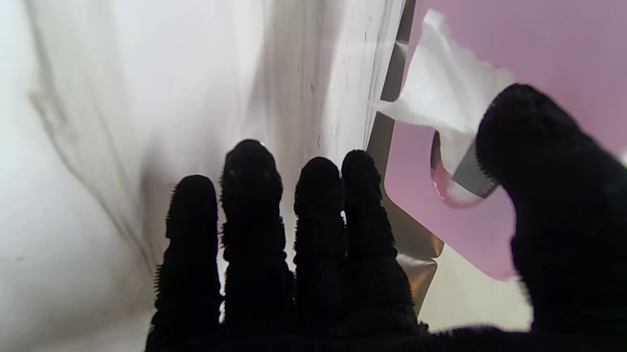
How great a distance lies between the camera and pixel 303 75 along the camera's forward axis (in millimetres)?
218

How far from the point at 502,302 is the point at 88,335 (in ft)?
1.86

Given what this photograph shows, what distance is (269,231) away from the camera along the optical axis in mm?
93

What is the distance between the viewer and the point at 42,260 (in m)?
0.09

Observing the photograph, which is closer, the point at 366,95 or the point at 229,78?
the point at 229,78

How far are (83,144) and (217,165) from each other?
0.07 meters

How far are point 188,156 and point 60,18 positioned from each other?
69 mm

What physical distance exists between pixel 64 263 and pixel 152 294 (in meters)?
0.05

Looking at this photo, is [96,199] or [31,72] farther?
[96,199]

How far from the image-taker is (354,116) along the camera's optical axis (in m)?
0.40

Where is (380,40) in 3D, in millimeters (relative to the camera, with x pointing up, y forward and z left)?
(212, 415, -106)

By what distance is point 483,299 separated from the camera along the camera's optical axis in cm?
46.9

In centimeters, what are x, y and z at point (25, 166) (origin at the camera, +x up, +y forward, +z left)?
(0.3, 7.8, 8.5)

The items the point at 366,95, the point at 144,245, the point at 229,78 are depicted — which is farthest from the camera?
the point at 366,95

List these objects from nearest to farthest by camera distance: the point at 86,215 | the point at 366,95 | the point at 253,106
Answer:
the point at 86,215, the point at 253,106, the point at 366,95

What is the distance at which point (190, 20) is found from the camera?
115 mm

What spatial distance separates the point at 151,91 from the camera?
0.11 metres

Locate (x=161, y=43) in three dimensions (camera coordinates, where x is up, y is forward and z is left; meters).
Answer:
(0.054, 0.106, 0.060)

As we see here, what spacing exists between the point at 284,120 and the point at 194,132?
3.47 inches

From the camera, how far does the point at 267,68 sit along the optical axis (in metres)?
0.17

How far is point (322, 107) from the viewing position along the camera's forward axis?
0.27 meters

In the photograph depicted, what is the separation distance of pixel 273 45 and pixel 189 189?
4.57 inches

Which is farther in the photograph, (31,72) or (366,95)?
(366,95)
